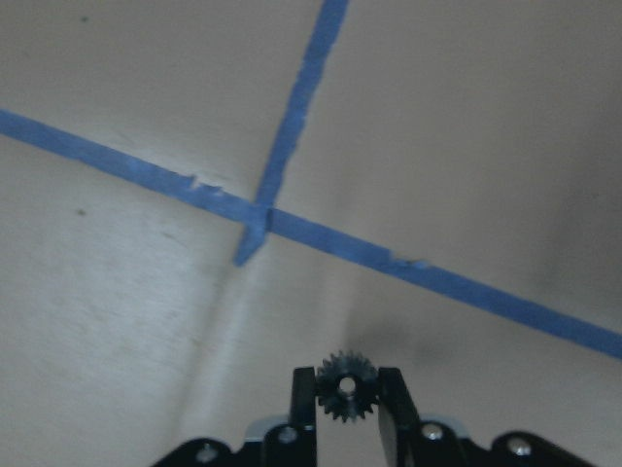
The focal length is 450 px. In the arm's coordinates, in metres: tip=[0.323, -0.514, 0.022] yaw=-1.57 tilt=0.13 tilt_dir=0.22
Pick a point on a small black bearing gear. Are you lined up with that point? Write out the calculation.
Small black bearing gear: pixel (346, 379)
Spot straight below the gripper: (346, 396)
Offset right in the picture ≈ 0.000 m
Offset up in the picture ≈ 0.007 m
Picture right, in the arm's axes = (cos(yaw), sin(yaw)) = (cos(-1.57), sin(-1.57)) = (0.001, -1.000)
Picture up, in the arm's axes = (-sin(yaw), cos(yaw)) = (1.000, 0.001)
Move = offset right × picture right + offset up × picture up = 0.000 × (0.001, -1.000) + 0.007 × (1.000, 0.001) = (0.007, 0.000) m
New position = tip + move = (0.323, -0.514) + (0.007, 0.000) = (0.330, -0.514) m
Distance to move = √(0.007² + 0.000²) = 0.007 m
Lined up (within 0.02 m)? 0.007 < 0.02, so yes
